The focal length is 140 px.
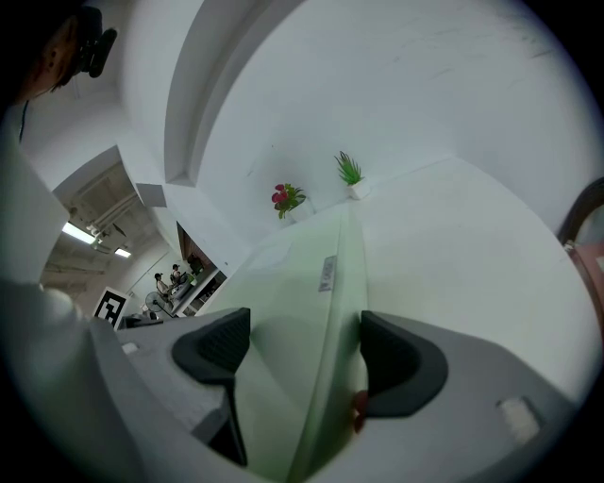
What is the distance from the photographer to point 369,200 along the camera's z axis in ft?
1.093

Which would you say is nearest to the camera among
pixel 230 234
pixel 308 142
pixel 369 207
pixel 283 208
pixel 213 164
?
pixel 369 207

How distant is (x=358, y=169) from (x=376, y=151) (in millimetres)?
67

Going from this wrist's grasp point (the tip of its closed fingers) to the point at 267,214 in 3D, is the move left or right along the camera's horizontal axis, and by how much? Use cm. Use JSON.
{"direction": "left", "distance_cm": 16.7}

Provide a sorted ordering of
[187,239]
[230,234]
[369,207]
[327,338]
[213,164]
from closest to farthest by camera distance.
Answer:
1. [327,338]
2. [369,207]
3. [213,164]
4. [230,234]
5. [187,239]

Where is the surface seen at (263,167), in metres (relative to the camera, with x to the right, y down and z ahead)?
(-0.153, -0.284, 0.506)

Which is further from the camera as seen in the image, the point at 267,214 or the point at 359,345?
the point at 267,214

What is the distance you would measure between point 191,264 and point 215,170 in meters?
3.021

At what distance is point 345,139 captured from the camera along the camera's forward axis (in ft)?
1.064

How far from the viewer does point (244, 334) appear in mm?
80

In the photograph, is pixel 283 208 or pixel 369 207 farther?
pixel 283 208

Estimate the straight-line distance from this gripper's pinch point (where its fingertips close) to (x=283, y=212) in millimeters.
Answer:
405

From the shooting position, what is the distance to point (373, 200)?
32.3 centimetres

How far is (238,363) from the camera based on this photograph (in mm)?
66

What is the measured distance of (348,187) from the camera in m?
0.368

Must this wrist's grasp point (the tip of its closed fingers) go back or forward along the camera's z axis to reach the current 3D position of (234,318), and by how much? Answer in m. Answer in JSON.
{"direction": "back", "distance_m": 0.036}

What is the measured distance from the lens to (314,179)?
448 millimetres

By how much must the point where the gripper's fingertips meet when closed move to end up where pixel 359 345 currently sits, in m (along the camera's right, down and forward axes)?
(0.043, 0.014, -0.031)

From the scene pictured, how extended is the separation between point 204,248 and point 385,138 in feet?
4.204

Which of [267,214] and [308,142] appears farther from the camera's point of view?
[267,214]

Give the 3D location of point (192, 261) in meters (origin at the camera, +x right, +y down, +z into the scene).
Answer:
(-2.436, 0.463, 2.676)

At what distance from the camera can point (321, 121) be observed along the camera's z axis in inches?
12.51

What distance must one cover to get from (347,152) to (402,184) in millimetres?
168

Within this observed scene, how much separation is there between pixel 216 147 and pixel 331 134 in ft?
1.776

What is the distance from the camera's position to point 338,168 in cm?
38.8

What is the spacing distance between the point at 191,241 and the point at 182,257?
2.293m

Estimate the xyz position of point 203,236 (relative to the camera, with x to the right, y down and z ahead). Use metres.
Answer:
(-0.685, -0.031, 0.861)
